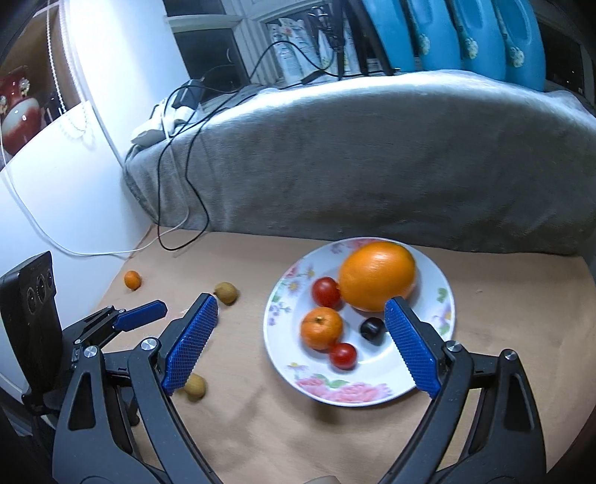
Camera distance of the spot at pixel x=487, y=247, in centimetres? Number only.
20.8
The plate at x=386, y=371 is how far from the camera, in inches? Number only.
6.2
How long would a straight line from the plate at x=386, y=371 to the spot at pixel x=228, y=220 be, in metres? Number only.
0.320
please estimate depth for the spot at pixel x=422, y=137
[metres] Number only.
0.167
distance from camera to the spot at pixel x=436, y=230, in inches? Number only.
9.1
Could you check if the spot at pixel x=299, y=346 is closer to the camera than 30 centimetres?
Yes.
